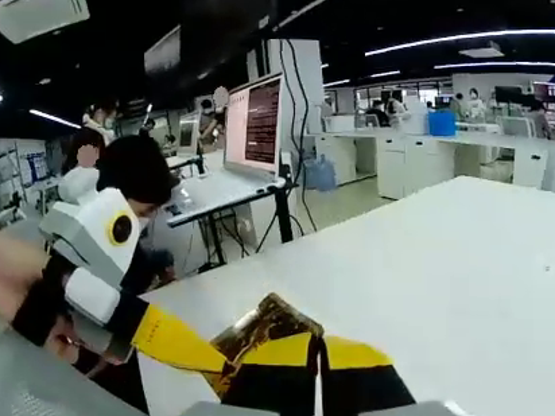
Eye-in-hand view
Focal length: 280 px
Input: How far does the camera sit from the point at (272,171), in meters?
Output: 0.60 m.
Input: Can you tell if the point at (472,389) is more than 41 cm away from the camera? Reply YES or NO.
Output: NO.
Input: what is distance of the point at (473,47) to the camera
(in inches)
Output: 149 in.
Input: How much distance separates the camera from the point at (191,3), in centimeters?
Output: 66 cm.
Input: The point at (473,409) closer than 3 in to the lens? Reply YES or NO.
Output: NO.
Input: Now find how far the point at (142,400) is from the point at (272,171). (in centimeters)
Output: 49 cm.
